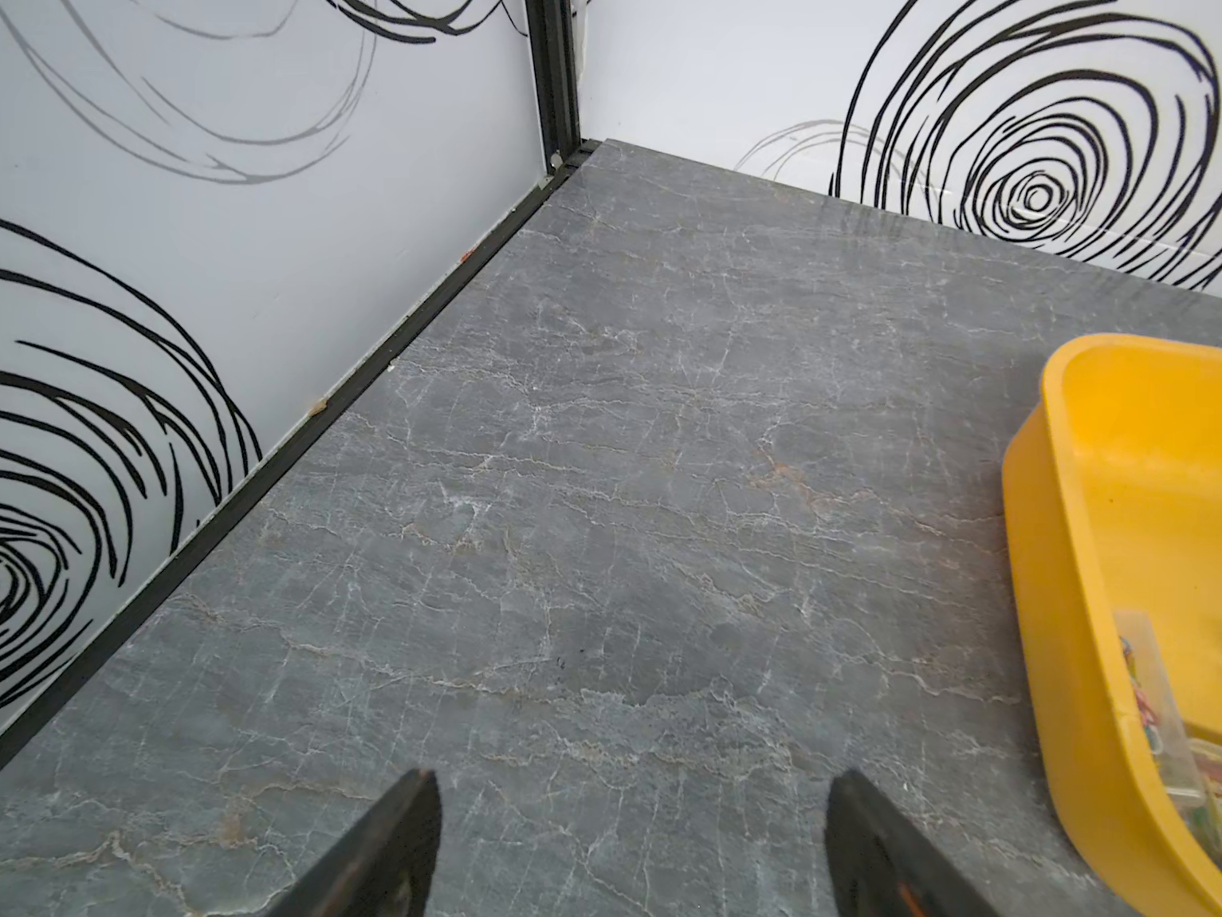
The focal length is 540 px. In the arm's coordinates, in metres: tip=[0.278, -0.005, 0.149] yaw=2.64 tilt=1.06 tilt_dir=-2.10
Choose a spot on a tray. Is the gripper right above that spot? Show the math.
Tray: at (1178, 450)
Where the gripper would land: (622, 833)
Offset right in the picture ≈ 0.299 m
Offset up in the picture ≈ 0.163 m
Picture right, in the arm's axes = (cos(yaw), sin(yaw)) = (cos(2.64), sin(2.64)) = (-0.877, 0.481)
Picture up, in the arm's axes = (-sin(yaw), cos(yaw)) = (-0.481, -0.877)
Move = offset right * picture right + offset up * picture up = 0.299 * (-0.877, 0.481) + 0.163 * (-0.481, -0.877) = (-0.341, 0.001) m
Goal = tip + move = (0.278, -0.005) + (-0.341, 0.001) = (-0.063, -0.004) m
Length of the move = sqrt((-0.341)^2 + 0.001^2) = 0.341 m
Lined up (within 0.02 m)? 0.341 >= 0.02, so no
